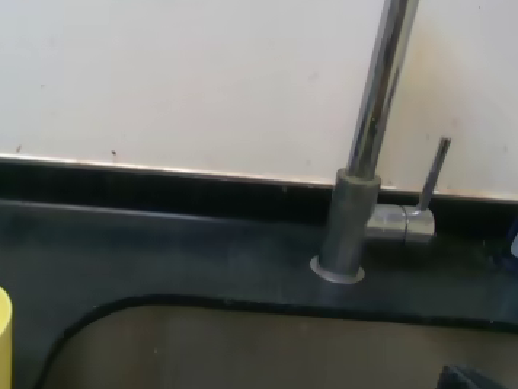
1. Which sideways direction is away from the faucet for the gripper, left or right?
left
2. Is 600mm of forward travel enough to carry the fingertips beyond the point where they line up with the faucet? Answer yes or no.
yes
